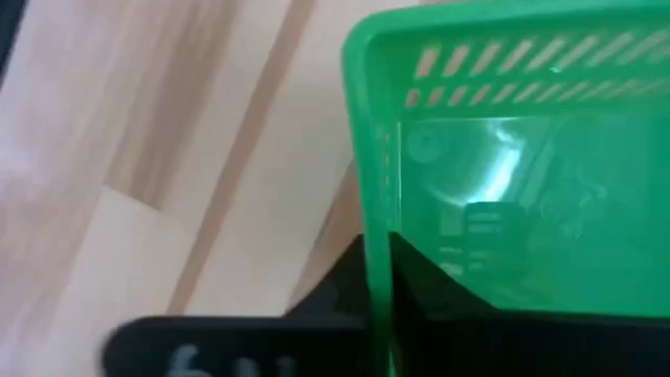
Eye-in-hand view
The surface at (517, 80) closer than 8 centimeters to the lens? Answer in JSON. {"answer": false}
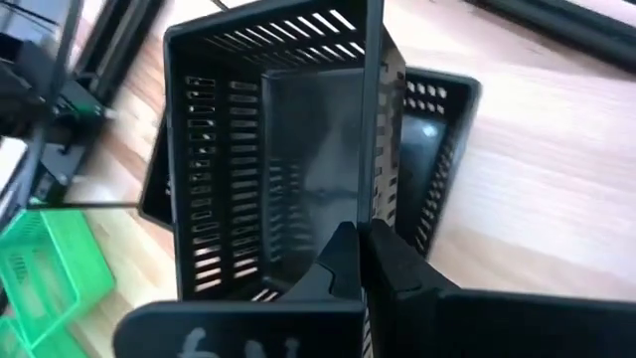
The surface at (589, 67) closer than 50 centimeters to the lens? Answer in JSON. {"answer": true}
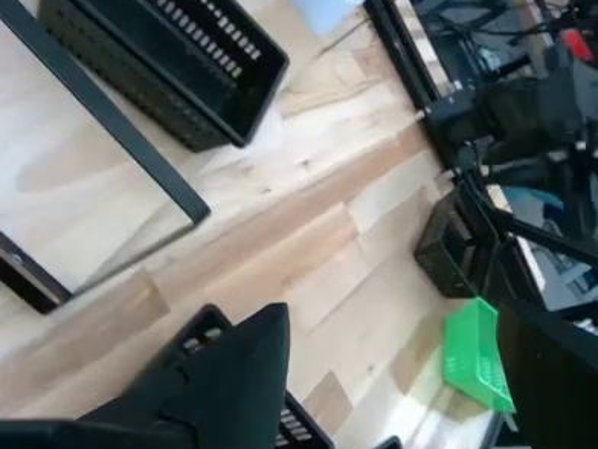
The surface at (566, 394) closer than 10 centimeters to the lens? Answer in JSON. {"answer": true}
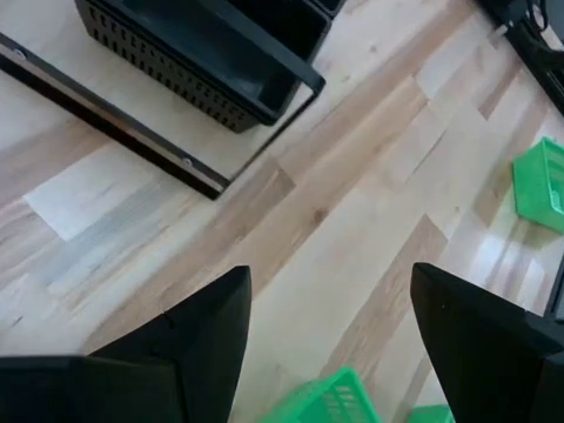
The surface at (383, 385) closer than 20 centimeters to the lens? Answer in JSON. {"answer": false}
